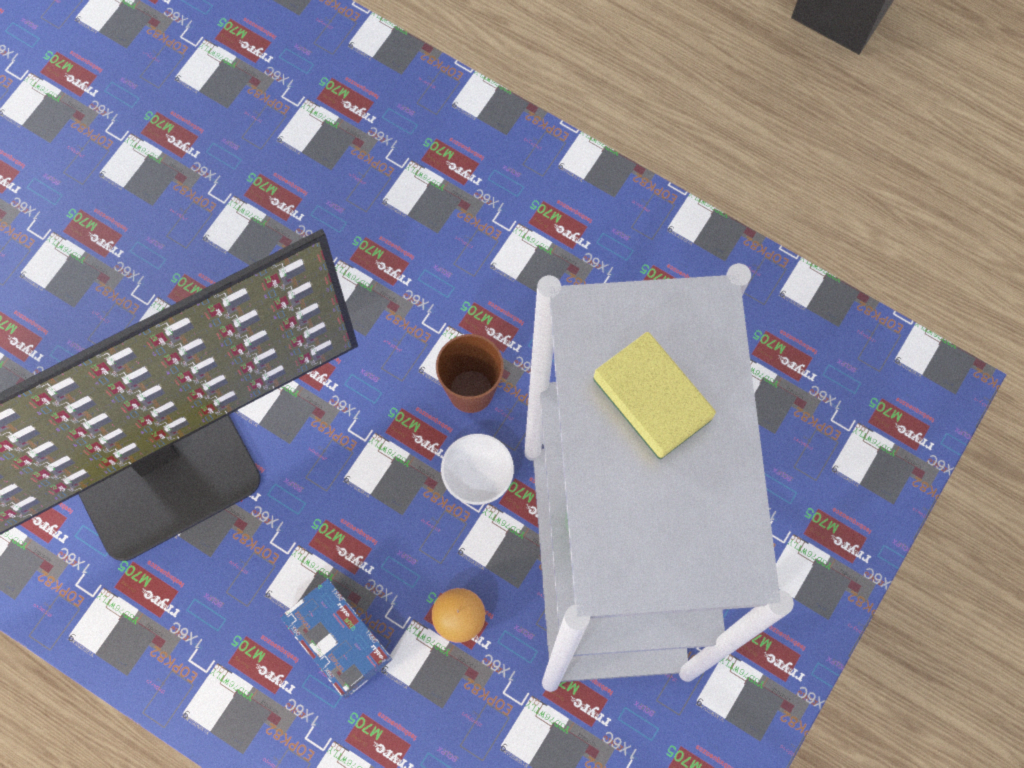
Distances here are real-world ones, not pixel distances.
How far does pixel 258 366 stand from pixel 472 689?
0.491 meters

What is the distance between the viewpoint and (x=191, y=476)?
1.867 m

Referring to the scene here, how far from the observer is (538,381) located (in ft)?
5.072

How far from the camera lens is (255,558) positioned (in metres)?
1.847

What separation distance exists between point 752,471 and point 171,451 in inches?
34.66

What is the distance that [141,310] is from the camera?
6.381ft

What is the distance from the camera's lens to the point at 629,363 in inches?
49.28

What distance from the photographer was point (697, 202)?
6.564 ft

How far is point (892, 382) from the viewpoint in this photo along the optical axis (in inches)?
75.83

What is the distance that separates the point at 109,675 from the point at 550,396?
0.694m

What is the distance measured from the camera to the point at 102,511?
72.93 inches

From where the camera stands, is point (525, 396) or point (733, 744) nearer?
point (733, 744)

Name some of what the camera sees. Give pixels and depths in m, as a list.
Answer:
- bowl [477, 469]: 1.880 m
- box [336, 638]: 1.756 m

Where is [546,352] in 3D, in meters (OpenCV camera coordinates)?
(0.035, -0.032, 1.449)

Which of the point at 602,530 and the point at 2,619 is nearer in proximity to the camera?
the point at 602,530

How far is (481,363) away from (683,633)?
53.0 centimetres

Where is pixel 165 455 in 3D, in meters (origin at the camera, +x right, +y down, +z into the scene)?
(-0.450, 0.093, 1.841)
